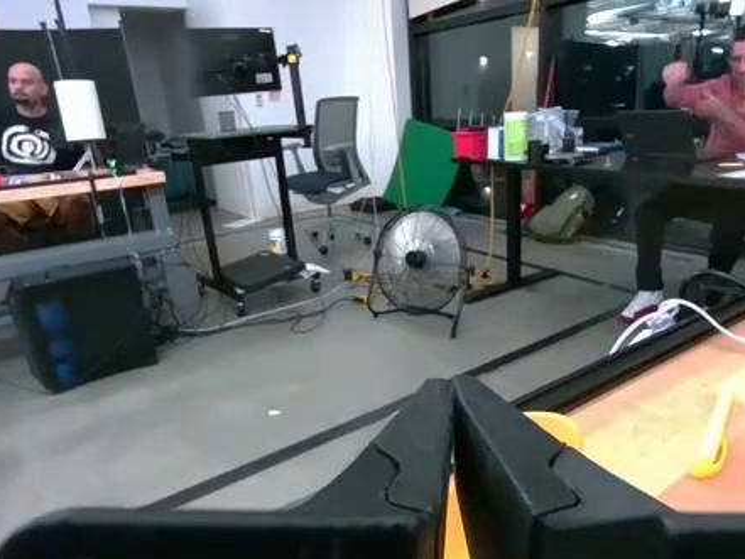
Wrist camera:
Q1. Is the yellow marker seen at [710, 456] on the left or right of the gripper as seen in the photo?
A1. right

Q2. If the hand keeps moving straight where it points, how far until the fingertips are level with the yellow marker seen at [710, 456]?
A2. 21.7 centimetres

Q3. In the wrist image, what vertical offset does the yellow marker seen at [710, 456] have from the end effector's pointing axis?
A3. down: 16.5 centimetres

